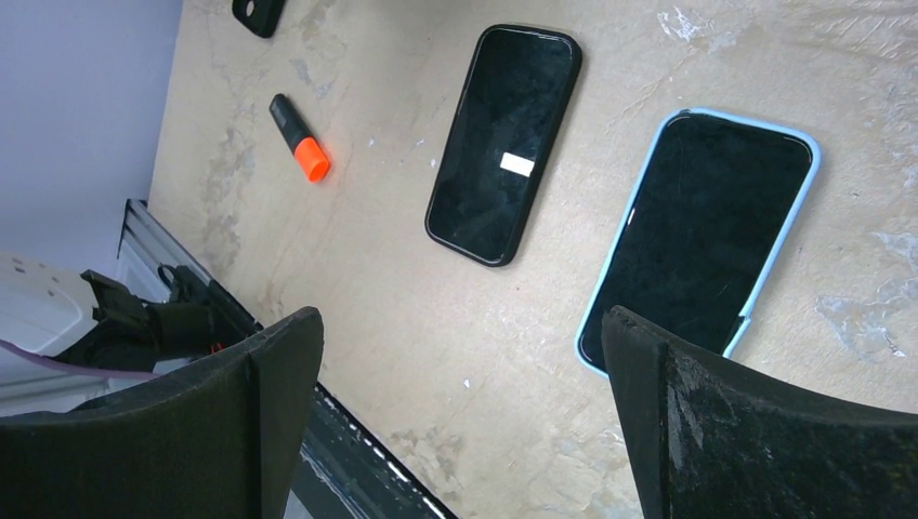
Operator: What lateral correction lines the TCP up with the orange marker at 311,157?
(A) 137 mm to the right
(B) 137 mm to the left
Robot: (B)
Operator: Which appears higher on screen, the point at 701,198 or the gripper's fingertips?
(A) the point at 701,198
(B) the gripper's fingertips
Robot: (A)
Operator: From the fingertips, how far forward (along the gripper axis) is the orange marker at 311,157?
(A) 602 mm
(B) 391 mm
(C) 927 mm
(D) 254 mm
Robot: (D)
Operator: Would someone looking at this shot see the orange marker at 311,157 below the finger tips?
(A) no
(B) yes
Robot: (A)
